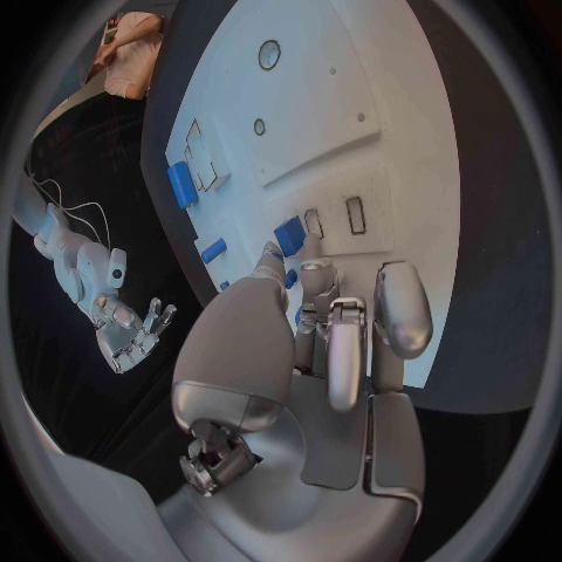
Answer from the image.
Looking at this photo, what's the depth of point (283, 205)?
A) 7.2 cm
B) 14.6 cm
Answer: B) 14.6 cm
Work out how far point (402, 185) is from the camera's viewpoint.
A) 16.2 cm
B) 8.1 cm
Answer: B) 8.1 cm
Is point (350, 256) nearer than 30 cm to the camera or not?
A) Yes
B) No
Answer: A) Yes
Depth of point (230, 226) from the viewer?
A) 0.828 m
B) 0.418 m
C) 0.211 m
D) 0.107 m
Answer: C) 0.211 m
